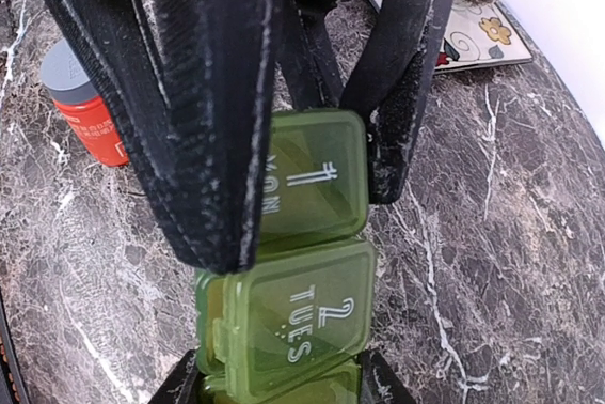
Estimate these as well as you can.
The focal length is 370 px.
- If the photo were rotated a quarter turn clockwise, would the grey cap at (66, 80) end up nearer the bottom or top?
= top
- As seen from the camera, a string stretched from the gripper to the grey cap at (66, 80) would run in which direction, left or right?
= left
